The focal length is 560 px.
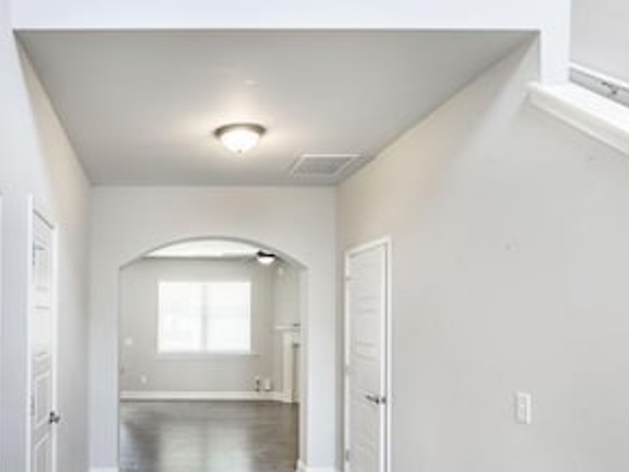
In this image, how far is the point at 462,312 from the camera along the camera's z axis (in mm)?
3324

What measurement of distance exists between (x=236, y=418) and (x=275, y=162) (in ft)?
16.9

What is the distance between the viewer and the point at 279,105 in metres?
3.51

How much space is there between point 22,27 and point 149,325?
866 cm

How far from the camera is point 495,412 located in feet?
9.76

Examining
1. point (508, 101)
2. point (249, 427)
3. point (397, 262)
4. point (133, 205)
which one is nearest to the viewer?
point (508, 101)

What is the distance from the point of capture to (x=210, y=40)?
267 cm

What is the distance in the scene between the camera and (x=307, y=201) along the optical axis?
551cm

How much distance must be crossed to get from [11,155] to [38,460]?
1565 millimetres

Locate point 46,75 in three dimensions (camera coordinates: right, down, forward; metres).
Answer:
(-1.40, -0.84, 2.83)

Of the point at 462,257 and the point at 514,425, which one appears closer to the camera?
the point at 514,425

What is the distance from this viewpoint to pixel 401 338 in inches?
158

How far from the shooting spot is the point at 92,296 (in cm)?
483

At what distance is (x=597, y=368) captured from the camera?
241 centimetres

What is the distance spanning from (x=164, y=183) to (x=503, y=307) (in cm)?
320

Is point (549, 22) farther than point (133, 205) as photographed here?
No

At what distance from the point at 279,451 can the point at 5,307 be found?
192 inches

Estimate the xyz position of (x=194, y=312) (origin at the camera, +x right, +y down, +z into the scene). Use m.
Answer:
(-2.36, 1.49, 10.68)

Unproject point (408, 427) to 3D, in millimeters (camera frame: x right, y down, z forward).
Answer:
(575, 1273, 3836)

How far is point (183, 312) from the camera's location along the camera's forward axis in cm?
1061

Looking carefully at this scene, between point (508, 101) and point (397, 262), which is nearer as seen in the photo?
point (508, 101)

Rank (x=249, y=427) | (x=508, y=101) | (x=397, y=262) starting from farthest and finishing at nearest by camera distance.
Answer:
(x=249, y=427) → (x=397, y=262) → (x=508, y=101)

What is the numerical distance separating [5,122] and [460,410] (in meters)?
2.72
